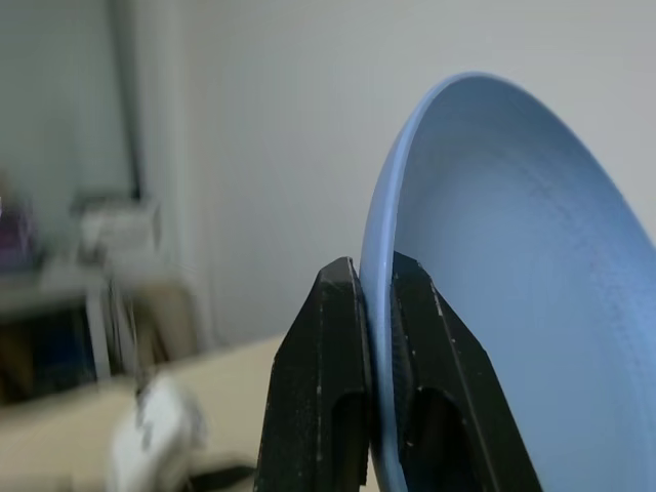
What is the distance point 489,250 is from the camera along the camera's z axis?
155 millimetres

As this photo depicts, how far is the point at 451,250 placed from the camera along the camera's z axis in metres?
0.140

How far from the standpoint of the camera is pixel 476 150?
0.485 ft

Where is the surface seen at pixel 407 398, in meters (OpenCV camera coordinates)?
(0.012, 0.023, 0.060)

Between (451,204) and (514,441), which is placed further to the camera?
(451,204)

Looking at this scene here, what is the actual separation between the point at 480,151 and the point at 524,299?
6.4 centimetres

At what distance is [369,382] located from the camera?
6.4cm

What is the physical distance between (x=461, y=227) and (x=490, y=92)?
0.047 meters

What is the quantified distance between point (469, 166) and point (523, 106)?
34 mm

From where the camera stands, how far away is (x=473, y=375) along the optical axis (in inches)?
2.40

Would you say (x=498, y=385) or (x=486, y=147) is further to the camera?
(x=486, y=147)

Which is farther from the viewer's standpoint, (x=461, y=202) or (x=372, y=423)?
(x=461, y=202)

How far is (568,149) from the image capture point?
0.171 metres

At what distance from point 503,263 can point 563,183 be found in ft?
0.174

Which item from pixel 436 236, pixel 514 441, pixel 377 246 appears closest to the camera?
pixel 514 441

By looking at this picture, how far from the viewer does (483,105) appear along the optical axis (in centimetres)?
14.1

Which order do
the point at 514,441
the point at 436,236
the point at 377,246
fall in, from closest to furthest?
the point at 514,441 → the point at 377,246 → the point at 436,236

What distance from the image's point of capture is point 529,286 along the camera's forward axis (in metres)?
0.168

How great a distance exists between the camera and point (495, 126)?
0.501ft

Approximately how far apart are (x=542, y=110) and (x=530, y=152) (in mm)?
18

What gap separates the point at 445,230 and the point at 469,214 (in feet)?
0.057

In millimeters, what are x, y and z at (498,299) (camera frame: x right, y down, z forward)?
(67, 21, 154)

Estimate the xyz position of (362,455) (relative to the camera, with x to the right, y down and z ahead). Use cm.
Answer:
(0.6, 3.3, 6.3)
